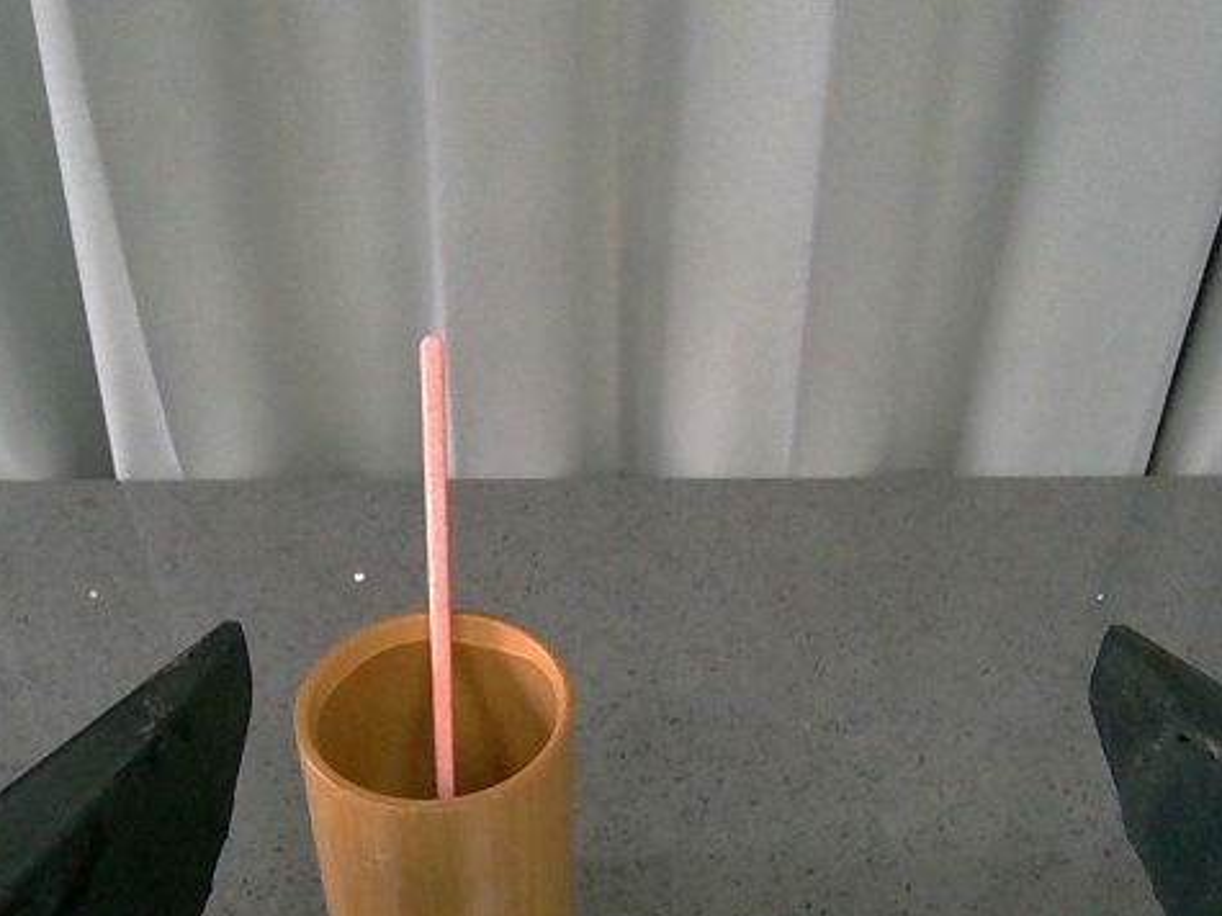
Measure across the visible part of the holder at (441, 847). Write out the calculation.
Real span: about 7.4 cm
Edges: (312, 819), (569, 819)
Span in the image = 569 - 312 = 257 px
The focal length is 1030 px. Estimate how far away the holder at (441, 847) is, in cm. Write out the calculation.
Distance = focal length * real span / span in the image = 1030 * 7.4 / 257 = 29.7 cm
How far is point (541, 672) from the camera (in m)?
0.315
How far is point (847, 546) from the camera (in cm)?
57.8
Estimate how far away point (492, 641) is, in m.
0.328
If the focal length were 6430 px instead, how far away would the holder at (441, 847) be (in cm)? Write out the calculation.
Distance = focal length * real span / span in the image = 6430 * 7.4 / 257 = 185.1 cm
